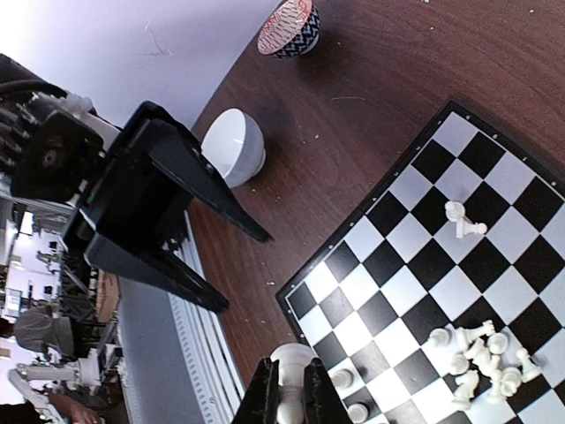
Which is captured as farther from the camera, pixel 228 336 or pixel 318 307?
pixel 228 336

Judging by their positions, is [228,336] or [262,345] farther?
[228,336]

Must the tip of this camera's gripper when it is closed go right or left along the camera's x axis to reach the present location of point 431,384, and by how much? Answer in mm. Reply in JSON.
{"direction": "right", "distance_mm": 113}

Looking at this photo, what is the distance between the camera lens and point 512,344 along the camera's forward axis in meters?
0.158

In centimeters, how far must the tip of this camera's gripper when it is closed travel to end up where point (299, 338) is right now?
21.9

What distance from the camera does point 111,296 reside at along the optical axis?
791 millimetres

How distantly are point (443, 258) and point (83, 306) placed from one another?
11.207ft

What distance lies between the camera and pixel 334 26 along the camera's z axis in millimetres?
403

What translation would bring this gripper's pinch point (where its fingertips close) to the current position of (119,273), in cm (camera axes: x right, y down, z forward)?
(-8.8, -2.2, 4.4)

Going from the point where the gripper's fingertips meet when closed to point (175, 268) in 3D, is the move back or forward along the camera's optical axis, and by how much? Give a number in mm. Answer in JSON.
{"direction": "forward", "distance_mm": 54}

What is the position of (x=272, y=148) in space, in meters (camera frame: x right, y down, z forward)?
(-0.021, -0.088, 0.432)

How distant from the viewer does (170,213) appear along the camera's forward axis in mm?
188

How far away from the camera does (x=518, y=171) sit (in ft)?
0.601

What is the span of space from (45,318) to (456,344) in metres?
3.105

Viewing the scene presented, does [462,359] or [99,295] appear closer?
[462,359]

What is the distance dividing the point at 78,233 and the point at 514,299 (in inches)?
11.38

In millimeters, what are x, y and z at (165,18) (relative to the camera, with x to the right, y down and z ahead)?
(-262, -410, 520)

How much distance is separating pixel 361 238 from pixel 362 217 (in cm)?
1.9

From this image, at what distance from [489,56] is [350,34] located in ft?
0.686

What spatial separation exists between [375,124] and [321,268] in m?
0.166

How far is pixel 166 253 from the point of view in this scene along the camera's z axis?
0.596 feet

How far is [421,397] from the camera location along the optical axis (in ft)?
0.632

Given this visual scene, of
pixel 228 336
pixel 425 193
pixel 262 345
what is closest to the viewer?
pixel 425 193

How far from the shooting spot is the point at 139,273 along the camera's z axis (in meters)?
0.137

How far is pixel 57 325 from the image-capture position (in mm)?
2056

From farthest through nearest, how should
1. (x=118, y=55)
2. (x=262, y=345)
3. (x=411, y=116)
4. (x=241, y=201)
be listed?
(x=118, y=55) → (x=241, y=201) → (x=262, y=345) → (x=411, y=116)

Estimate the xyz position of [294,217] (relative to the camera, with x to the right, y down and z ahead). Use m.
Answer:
(0.009, 0.010, 0.367)
